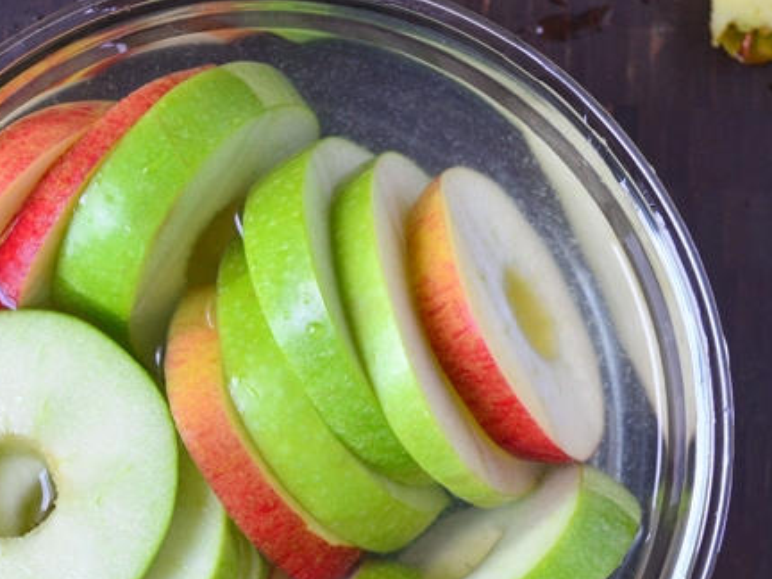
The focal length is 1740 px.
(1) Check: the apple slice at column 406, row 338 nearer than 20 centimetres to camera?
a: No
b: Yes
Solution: a
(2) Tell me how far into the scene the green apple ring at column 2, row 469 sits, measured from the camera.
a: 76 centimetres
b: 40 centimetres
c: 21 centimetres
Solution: b
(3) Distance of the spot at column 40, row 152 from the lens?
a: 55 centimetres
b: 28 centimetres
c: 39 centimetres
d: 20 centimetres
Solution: c
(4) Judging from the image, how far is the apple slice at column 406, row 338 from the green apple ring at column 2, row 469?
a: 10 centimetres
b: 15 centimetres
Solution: a
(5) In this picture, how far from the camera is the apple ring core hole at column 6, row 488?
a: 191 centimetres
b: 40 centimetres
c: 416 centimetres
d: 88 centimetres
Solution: b
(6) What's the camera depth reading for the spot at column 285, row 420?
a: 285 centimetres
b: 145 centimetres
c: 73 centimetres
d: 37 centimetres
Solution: d
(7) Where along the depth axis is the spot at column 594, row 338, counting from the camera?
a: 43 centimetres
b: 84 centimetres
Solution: a
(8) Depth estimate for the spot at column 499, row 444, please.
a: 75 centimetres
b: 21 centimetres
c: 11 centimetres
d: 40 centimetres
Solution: d
